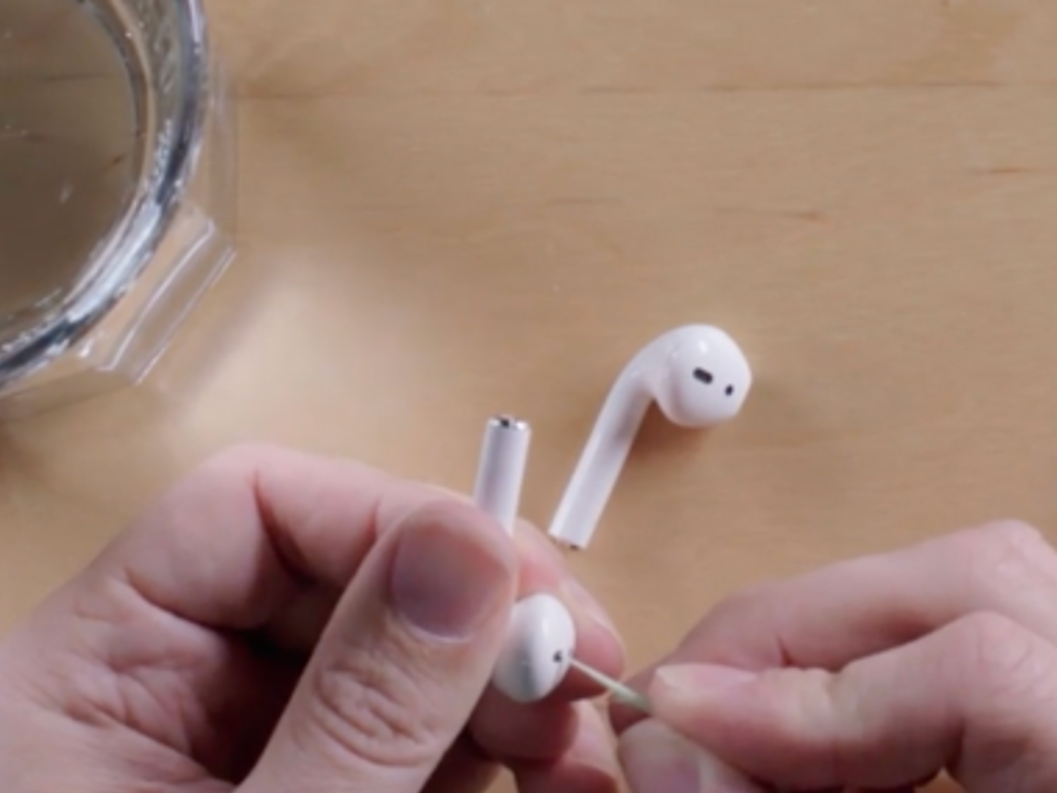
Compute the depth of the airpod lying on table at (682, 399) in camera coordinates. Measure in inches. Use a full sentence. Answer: The airpod lying on table at (682, 399) is at a depth of 12.6 in.
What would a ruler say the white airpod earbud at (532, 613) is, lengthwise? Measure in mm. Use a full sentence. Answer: The longest visible dimension of the white airpod earbud at (532, 613) is 39 mm.
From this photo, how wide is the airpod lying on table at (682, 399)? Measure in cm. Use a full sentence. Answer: To fit around the airpod lying on table at (682, 399), the fingers should spread 1.5 cm.
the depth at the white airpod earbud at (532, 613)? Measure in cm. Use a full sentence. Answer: In this image, the depth of the white airpod earbud at (532, 613) is roughly 28.2 cm.
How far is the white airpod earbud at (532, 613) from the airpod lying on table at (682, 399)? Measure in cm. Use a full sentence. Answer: Going straight from the white airpod earbud at (532, 613) to the airpod lying on table at (682, 399) covers 5.3 cm.
